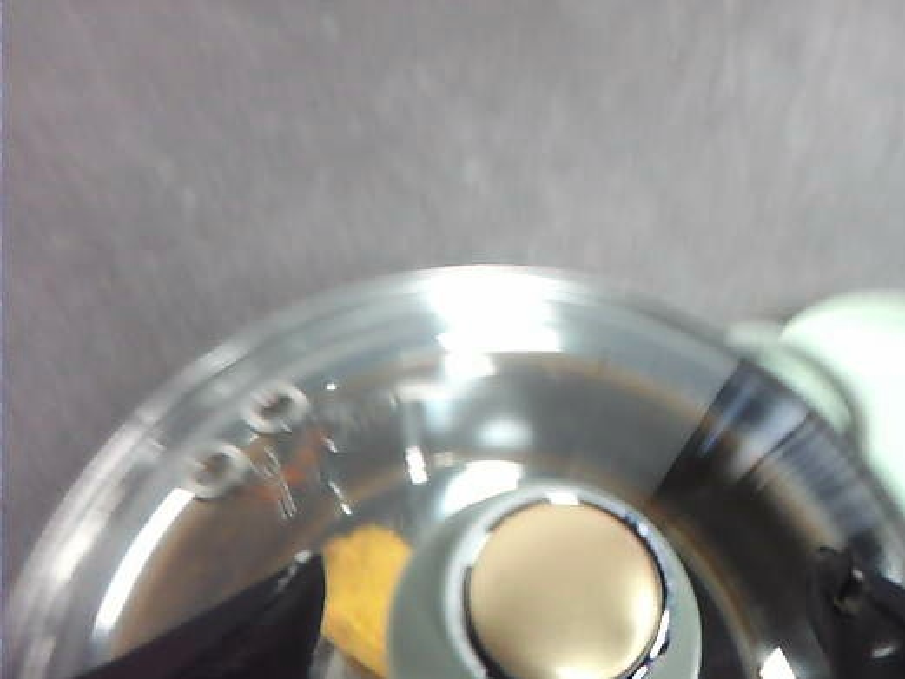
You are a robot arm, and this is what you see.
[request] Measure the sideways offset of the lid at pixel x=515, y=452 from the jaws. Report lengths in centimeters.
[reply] Left: 2.0 cm
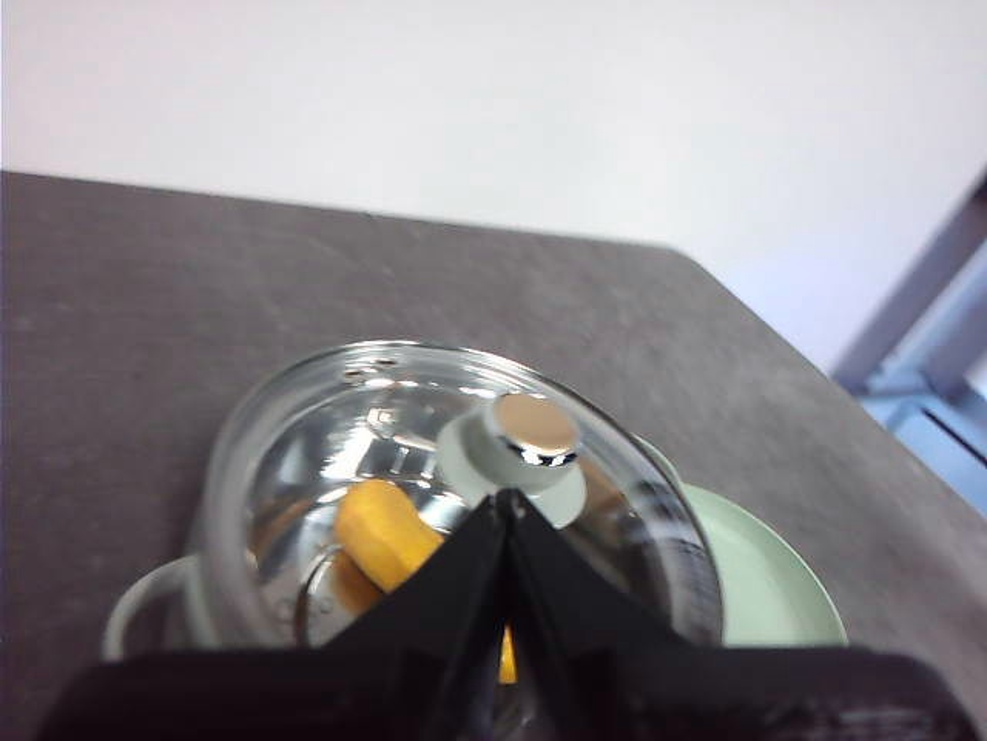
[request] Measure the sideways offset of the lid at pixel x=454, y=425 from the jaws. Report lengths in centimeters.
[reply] Left: 2.3 cm
